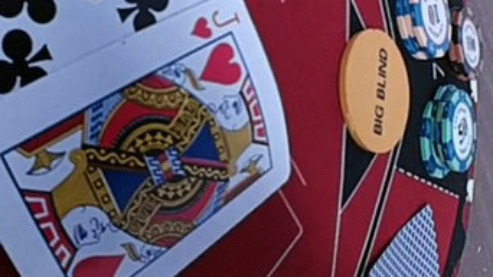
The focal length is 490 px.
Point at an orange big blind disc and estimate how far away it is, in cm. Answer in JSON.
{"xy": [375, 88], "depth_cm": 18.0}
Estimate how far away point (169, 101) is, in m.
0.118
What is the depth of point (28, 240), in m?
0.097
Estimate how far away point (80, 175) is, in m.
0.104
